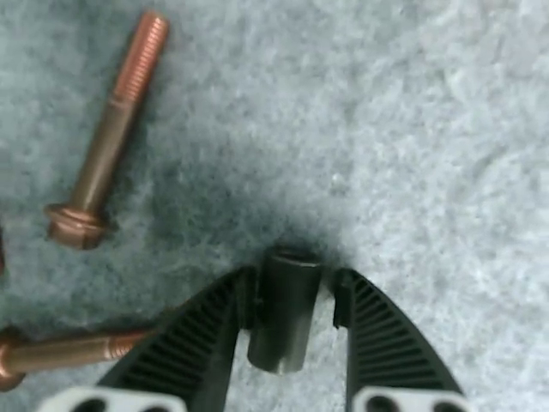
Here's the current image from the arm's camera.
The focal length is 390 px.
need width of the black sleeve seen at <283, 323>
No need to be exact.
Around 16 mm.
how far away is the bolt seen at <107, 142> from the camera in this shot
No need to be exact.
Around 114 mm.
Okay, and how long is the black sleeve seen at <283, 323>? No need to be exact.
Around 34 mm.
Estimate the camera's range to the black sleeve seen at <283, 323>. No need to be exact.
Around 106 mm.
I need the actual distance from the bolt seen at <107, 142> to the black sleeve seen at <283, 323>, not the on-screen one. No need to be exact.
Around 73 mm.
